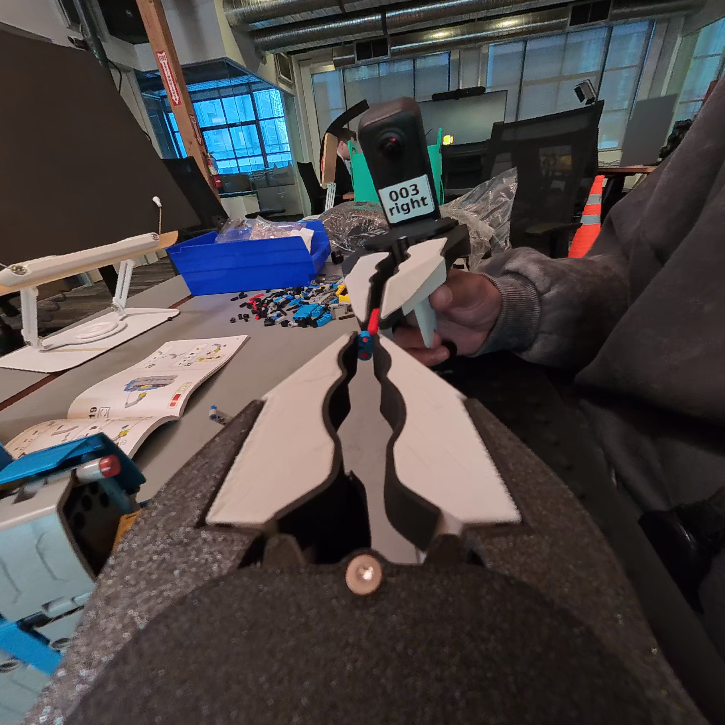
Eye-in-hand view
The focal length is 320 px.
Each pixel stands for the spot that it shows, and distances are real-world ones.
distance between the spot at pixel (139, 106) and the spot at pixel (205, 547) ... 263.4 inches.
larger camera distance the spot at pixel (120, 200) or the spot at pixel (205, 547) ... The spot at pixel (120, 200).
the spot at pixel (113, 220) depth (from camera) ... 19.6 inches.
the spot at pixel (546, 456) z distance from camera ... 8.3 inches.
